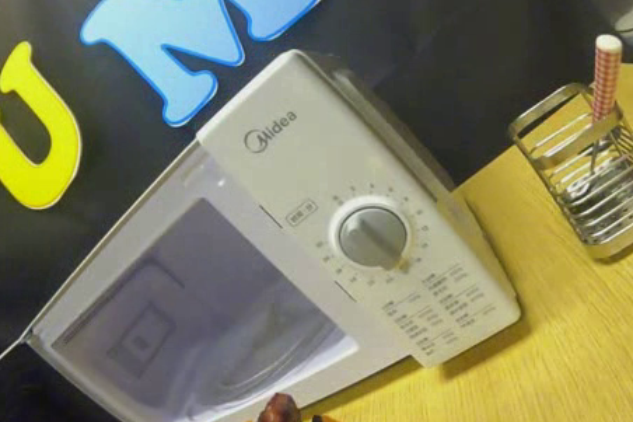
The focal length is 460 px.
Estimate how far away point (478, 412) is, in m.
0.236
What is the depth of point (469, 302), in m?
0.265
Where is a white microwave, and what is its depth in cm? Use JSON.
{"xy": [296, 268], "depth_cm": 27.3}
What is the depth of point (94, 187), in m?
0.773
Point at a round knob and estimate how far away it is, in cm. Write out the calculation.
Location: (370, 233)
Endpoints: (338, 226), (405, 246)
Size in pixels = √((405 − 338)² + (246 − 226)²) = 70 px
Real size ≈ 4.0 cm
Distance from the camera = focal length × real size / size in pixels = 460 × 4.0 / 70 = 26.3 cm
